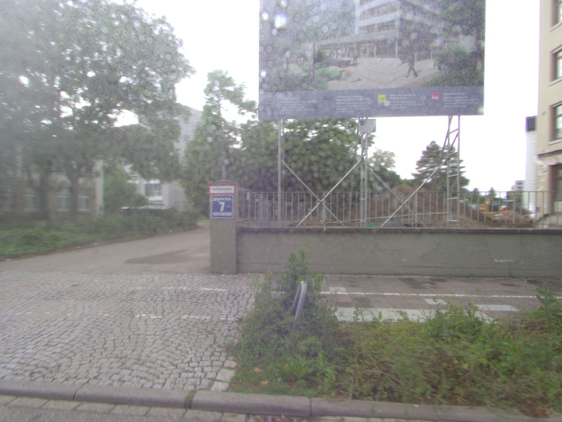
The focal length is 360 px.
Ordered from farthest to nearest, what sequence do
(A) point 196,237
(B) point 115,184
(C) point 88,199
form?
1. (B) point 115,184
2. (C) point 88,199
3. (A) point 196,237

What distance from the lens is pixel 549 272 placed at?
24.8ft

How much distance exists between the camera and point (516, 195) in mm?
7705

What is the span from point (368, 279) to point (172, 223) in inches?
665

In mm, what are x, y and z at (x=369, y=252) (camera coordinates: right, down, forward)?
(1873, 843, 7733)

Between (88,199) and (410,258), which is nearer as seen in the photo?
(410,258)

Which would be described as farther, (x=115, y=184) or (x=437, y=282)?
(x=115, y=184)

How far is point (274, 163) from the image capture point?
39.7 metres

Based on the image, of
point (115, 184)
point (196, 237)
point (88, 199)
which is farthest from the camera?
point (115, 184)

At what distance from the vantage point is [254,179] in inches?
1377

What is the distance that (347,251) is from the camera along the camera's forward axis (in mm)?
7739

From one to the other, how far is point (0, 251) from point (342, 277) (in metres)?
8.95

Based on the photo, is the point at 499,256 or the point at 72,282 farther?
the point at 499,256

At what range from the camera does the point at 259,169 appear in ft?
128

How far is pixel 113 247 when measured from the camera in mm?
12551

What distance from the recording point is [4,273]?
751 cm

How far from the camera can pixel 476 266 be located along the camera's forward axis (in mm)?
7626

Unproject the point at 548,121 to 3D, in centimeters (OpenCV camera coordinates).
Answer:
(1975, -635, 2797)

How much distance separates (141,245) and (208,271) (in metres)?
6.54

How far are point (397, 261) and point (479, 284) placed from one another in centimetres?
151

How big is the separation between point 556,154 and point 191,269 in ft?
96.8

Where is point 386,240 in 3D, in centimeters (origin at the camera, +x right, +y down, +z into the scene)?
(223, 60, 772)

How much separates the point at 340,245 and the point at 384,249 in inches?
36.1
